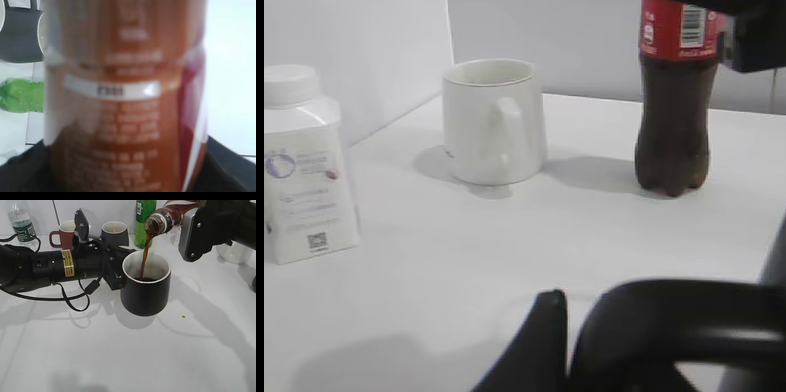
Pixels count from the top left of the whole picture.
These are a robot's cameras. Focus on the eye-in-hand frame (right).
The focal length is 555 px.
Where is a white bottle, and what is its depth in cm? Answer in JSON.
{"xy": [299, 179], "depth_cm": 35.9}
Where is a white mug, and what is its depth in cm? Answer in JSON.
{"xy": [495, 121], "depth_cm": 44.7}
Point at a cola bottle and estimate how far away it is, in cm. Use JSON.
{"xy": [674, 102], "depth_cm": 42.8}
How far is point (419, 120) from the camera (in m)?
0.625
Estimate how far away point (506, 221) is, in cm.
42.5
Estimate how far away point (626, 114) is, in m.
0.634
